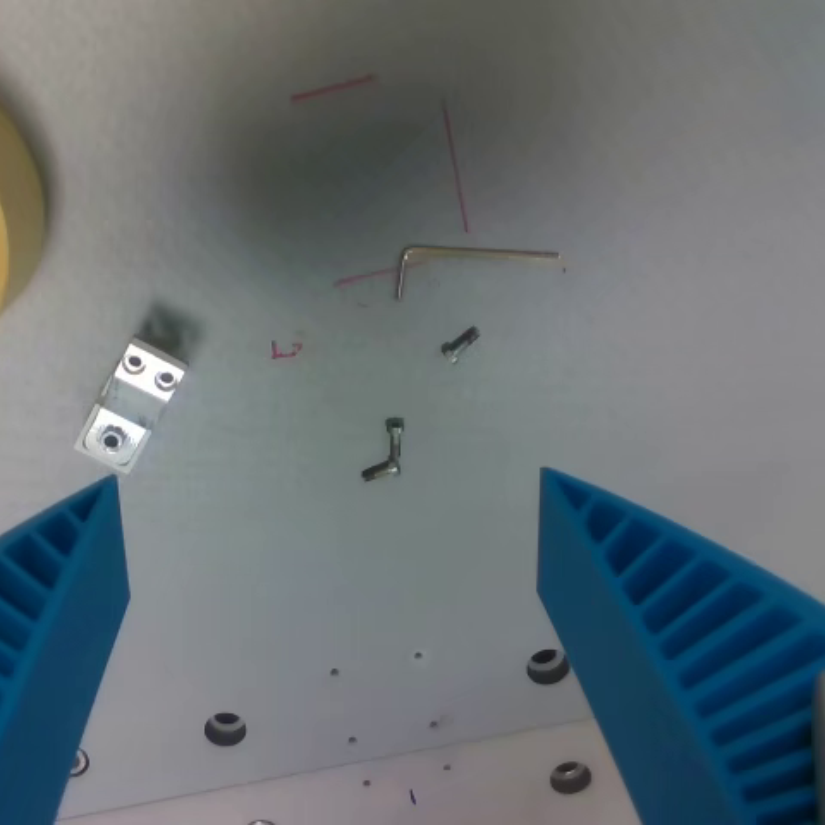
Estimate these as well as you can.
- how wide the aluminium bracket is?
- 0.021 m
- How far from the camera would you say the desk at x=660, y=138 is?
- 0.355 m
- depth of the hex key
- 0.369 m
